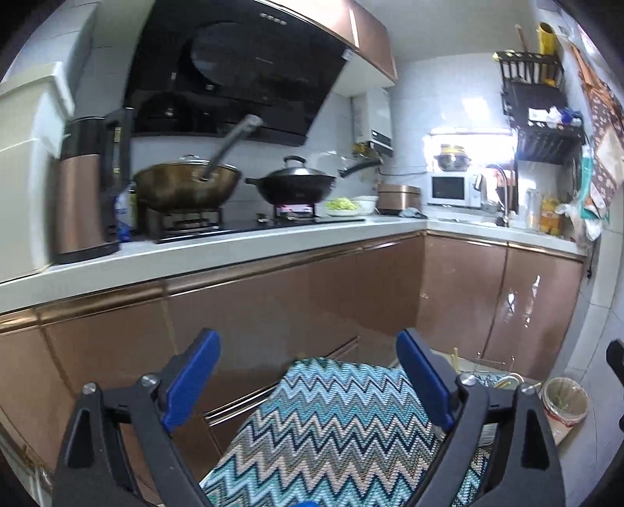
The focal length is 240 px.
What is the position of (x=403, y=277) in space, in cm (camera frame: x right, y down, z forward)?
(41.8, 6.7, 100.1)

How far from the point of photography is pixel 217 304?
0.423 meters

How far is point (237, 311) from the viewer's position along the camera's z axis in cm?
45.8

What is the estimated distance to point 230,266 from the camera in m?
0.433

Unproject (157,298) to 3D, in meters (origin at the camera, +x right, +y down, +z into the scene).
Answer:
(-0.255, 0.060, 0.341)

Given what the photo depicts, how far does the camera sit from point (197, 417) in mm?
410

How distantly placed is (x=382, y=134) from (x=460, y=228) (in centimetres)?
91.7

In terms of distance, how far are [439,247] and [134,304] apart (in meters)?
1.234

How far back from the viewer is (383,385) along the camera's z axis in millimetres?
496

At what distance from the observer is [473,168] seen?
1.283 meters

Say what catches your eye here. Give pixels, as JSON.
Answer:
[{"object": "round wire utensil basket", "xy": [494, 378]}, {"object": "lined waste bin", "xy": [565, 402]}]

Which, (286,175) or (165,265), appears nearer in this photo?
(165,265)

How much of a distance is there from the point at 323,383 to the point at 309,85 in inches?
43.70

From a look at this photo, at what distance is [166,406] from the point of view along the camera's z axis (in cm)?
6.4

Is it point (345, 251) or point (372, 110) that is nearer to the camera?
point (345, 251)

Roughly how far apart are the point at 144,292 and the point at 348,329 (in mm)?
613

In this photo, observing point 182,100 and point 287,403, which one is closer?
point 287,403

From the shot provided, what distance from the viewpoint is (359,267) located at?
735 mm
